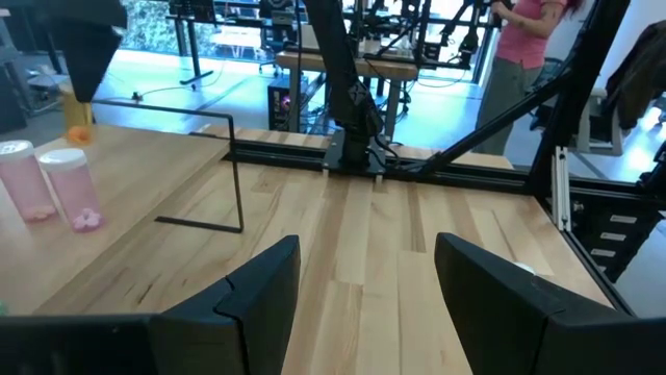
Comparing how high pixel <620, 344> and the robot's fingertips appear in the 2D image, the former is lower.
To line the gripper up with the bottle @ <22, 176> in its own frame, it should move 246 millimeters left and 20 millimeters down.
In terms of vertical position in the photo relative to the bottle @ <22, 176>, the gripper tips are further down.
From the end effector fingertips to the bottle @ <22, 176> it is 284 millimeters.
